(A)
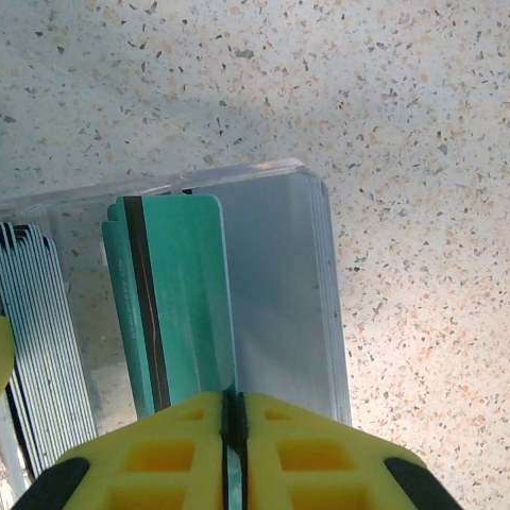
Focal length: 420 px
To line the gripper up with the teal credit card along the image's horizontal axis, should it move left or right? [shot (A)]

Left.

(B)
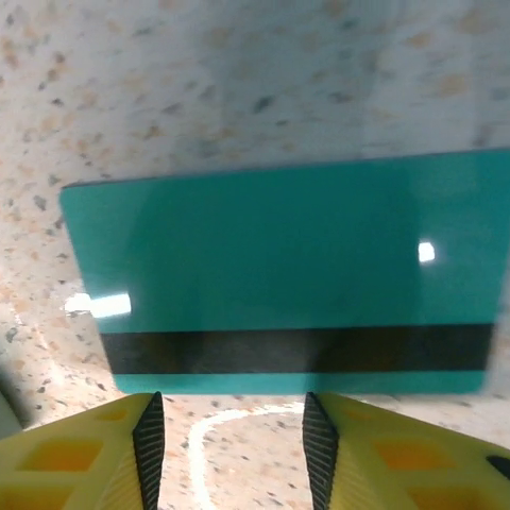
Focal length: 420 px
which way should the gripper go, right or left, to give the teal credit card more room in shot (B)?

Left.

